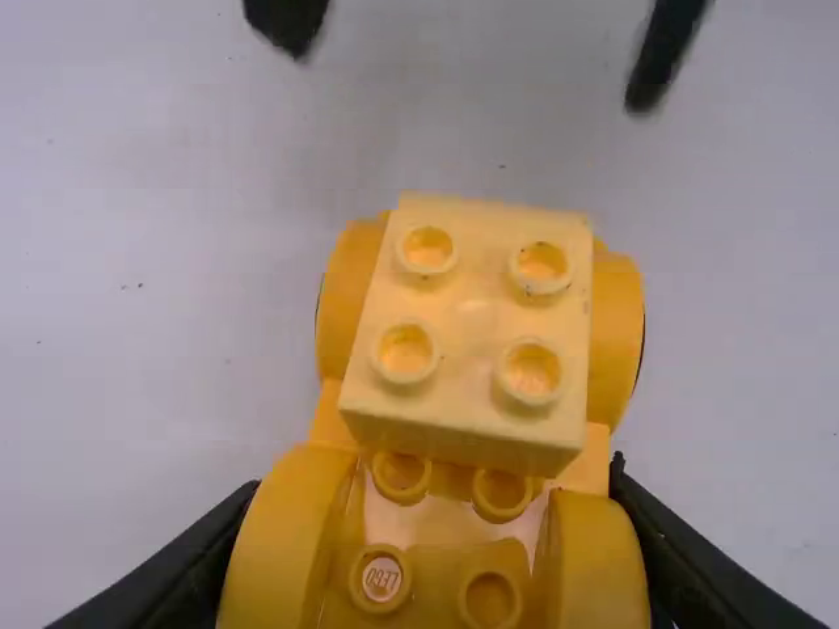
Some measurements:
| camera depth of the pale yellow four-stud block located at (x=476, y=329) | 7 centimeters |
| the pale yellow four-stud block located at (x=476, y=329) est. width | 3 centimeters |
